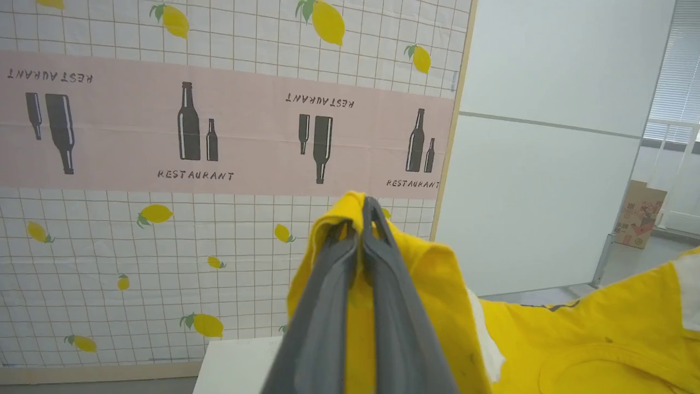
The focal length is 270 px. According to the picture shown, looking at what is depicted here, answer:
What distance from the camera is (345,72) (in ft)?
2.168

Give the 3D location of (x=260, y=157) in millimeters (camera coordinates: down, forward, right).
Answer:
(-77, 670, -223)

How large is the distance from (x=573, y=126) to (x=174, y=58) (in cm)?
142.3

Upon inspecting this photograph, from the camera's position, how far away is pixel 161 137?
606 millimetres

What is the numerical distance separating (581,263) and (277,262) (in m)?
1.534

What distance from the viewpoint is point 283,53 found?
2.030ft

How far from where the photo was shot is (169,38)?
21.97 inches

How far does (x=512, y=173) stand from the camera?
3.542ft

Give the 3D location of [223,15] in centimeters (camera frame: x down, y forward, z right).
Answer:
(-37.6, 57.0, -27.4)

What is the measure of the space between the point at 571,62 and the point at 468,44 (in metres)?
0.633

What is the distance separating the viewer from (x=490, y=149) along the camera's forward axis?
3.362 ft

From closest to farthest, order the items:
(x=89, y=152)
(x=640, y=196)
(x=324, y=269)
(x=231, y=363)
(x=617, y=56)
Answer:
(x=324, y=269) < (x=89, y=152) < (x=231, y=363) < (x=617, y=56) < (x=640, y=196)

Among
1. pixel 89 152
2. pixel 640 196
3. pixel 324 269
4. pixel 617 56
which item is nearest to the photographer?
pixel 324 269

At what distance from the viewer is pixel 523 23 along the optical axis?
3.013 feet

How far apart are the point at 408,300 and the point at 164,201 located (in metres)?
0.749

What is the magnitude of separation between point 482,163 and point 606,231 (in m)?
0.912

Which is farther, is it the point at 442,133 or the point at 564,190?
the point at 564,190

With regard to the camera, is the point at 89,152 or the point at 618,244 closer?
the point at 89,152

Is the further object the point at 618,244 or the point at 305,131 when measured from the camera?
the point at 618,244

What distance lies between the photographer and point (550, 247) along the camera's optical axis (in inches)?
49.20

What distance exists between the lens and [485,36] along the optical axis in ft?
2.948

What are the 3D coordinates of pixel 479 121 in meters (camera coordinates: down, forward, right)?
(-0.245, 0.982, 0.481)

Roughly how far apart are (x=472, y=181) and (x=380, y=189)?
48.1 cm
